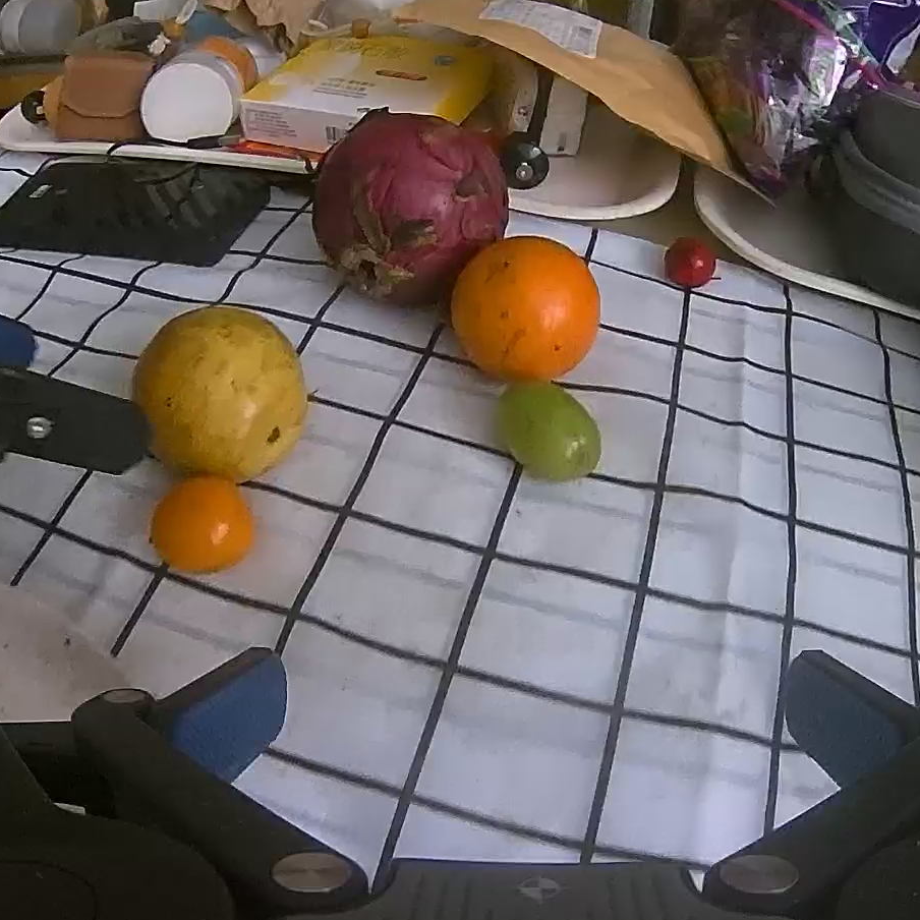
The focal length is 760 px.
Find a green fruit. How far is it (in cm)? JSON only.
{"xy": [550, 430], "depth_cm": 23.9}
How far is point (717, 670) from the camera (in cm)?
21.0
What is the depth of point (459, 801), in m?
0.179
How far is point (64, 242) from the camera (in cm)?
30.6
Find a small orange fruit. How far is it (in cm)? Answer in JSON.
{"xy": [199, 523], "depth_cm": 20.1}
